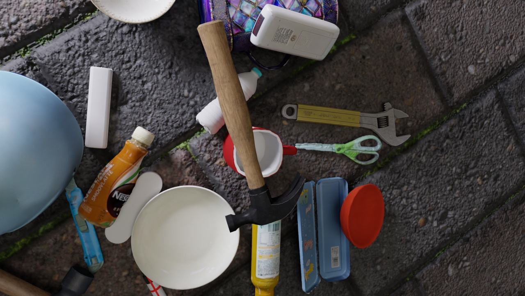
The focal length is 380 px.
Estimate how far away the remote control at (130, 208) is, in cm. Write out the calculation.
Opposite edges: (157, 173), (110, 242)
True size parallel to the image plane ≈ 14.1 cm
Size in pixels = √((157 − 110)² + (242 − 173)²) = 83 px
Depth = focal length × true size ÷ size in pixels = 380 × 14.1 ÷ 83 = 64.6 cm
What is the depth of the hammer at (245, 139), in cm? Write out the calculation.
Opposite edges: (222, 21), (253, 224)
True size parallel to the image plane ≈ 30.2 cm
Size in pixels = √((253 − 222)² + (224 − 21)²) = 205 px
Depth = focal length × true size ÷ size in pixels = 380 × 30.2 ÷ 205 = 56.0 cm
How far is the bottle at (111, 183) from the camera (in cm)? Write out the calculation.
Opposite edges: (147, 129), (90, 223)
True size parallel to the image plane ≈ 17.6 cm
Size in pixels = √((147 − 90)² + (223 − 129)²) = 110 px
Depth = focal length × true size ÷ size in pixels = 380 × 17.6 ÷ 110 = 60.8 cm
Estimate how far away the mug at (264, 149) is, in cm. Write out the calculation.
Opposite edges: (222, 150), (297, 150)
True size parallel to the image plane ≈ 12.7 cm
Size in pixels = 297 − 222 = 75 px
Depth = focal length × true size ÷ size in pixels = 380 × 12.7 ÷ 75 = 64.3 cm
